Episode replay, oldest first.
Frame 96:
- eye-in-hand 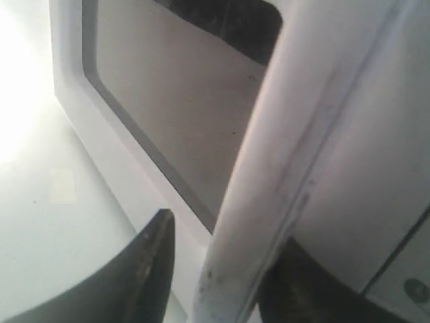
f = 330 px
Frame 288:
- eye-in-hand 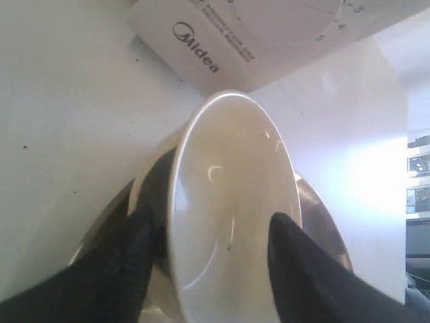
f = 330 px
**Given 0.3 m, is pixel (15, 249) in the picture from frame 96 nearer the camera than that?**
yes

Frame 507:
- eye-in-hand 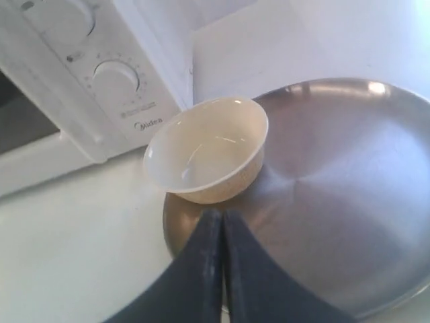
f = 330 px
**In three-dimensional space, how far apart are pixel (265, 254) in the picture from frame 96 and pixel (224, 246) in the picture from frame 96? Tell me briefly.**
Close to 0.01 m.

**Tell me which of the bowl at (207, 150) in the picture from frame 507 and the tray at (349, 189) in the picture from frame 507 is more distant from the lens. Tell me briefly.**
Probably the bowl.

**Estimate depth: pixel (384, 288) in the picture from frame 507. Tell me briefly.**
0.21 m, roughly.

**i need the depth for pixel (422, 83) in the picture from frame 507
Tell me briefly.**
Close to 0.34 m.

